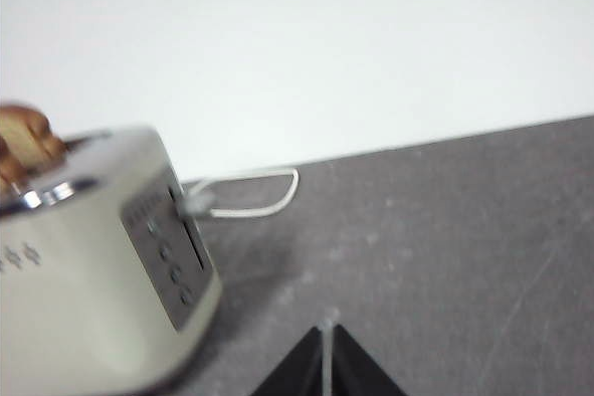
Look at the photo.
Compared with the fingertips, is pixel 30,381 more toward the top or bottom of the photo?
bottom

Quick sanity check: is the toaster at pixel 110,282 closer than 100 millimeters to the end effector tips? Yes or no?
no

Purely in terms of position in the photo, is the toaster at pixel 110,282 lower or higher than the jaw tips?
higher

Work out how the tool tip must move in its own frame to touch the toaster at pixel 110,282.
left 145 millimeters; down 72 millimeters; forward 170 millimeters

